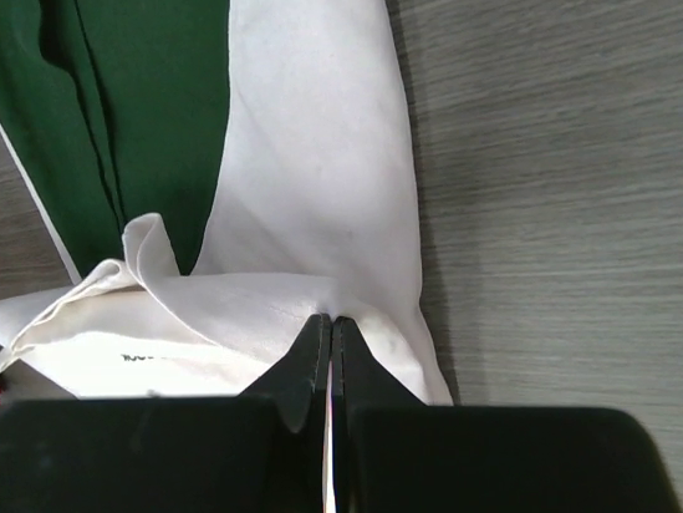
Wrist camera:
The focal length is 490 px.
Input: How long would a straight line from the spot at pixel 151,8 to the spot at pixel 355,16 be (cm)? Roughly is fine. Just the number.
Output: 9
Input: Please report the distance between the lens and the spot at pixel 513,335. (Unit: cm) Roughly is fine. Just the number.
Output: 19
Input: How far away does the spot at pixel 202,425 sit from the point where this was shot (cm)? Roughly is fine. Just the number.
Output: 3
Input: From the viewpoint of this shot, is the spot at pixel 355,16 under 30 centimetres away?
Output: Yes.
